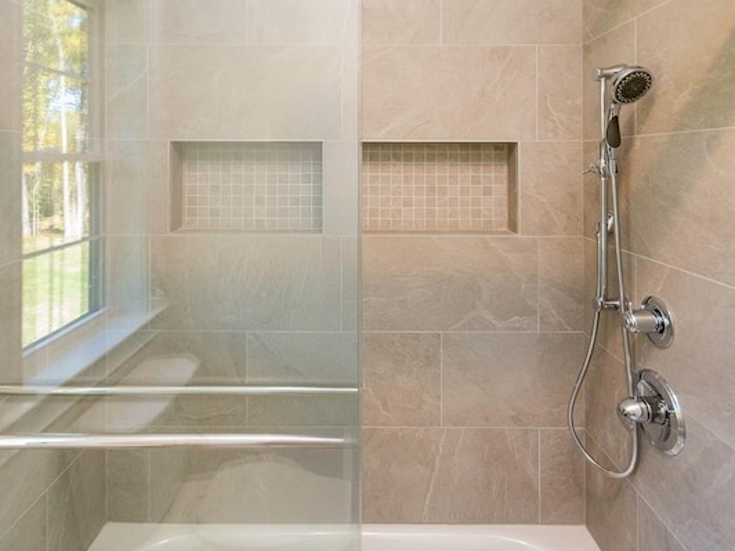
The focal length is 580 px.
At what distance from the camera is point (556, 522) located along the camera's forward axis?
6.15 feet

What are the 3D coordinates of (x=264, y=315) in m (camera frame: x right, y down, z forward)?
(-0.16, 0.06, 0.93)

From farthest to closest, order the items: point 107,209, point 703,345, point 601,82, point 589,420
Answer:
point 589,420 > point 601,82 > point 703,345 > point 107,209

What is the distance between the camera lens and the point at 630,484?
5.13 feet

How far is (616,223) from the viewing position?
5.00 feet

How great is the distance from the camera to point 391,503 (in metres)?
1.88

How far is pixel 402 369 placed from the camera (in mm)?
1865

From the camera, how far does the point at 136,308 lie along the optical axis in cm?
91

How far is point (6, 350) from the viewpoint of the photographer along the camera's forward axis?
933 millimetres

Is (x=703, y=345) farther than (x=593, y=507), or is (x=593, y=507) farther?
(x=593, y=507)

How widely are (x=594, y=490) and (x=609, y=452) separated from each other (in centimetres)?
18

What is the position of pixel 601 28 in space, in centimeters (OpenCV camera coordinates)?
(68, -71, 168)

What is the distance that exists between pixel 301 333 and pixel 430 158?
112cm

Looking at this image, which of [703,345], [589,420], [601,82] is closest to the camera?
[703,345]

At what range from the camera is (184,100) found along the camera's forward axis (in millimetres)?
903

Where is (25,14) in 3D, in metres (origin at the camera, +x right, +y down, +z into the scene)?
(-0.53, -0.40, 0.90)

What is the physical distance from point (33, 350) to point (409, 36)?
1.40m

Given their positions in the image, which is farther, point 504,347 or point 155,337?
point 504,347

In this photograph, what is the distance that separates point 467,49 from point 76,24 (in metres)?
1.23

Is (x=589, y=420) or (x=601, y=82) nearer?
(x=601, y=82)

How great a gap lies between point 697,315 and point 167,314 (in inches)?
41.6

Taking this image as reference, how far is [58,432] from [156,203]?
39cm

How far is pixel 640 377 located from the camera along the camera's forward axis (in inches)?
57.7
